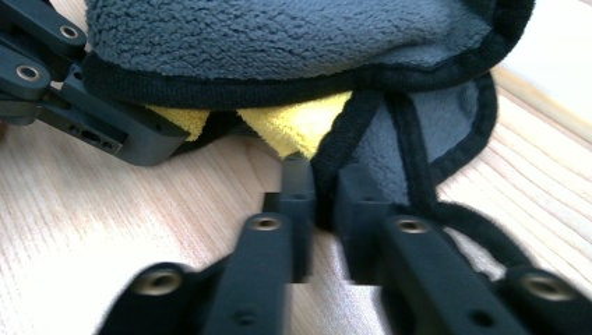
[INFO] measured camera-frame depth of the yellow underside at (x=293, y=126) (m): 0.096
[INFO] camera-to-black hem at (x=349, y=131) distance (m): 0.095
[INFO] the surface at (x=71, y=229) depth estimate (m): 0.112
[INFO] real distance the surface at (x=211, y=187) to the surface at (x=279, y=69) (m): 0.058
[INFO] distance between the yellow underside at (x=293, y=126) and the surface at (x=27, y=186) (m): 0.110
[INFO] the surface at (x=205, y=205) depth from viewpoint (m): 0.121
